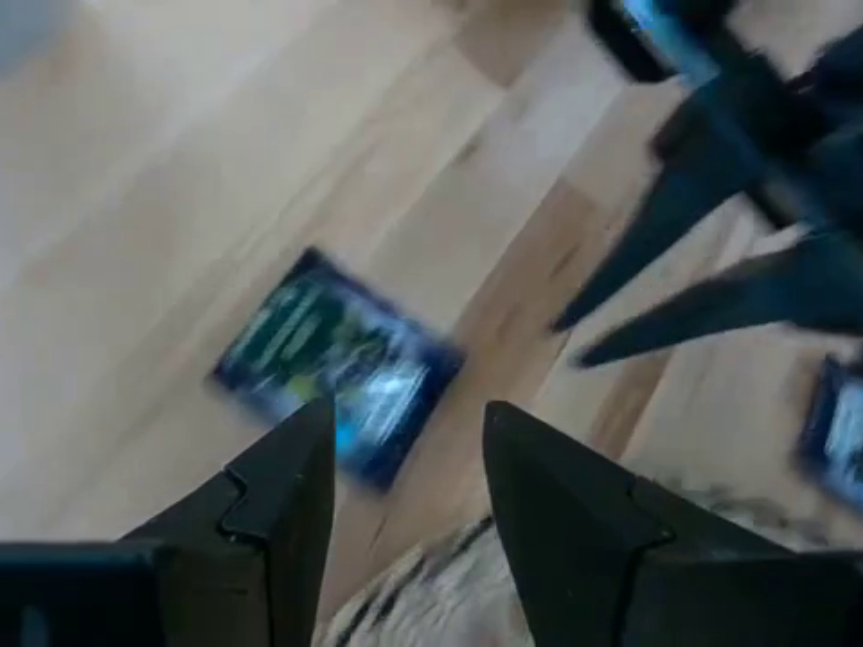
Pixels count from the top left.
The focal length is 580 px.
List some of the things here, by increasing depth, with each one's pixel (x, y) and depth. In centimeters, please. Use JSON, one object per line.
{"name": "striped beige cloth", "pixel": [457, 590], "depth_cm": 20.3}
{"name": "dark blue snack packet", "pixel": [320, 333], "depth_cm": 22.2}

